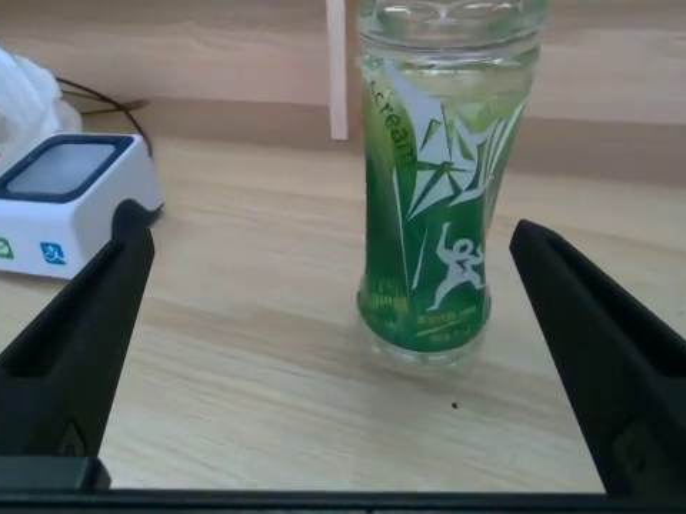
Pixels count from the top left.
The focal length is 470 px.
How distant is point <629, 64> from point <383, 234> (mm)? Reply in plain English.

Close to 374 mm.

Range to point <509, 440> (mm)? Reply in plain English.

Roughly 212 mm from the viewpoint.

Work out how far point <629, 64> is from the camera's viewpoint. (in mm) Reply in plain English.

About 442 mm.

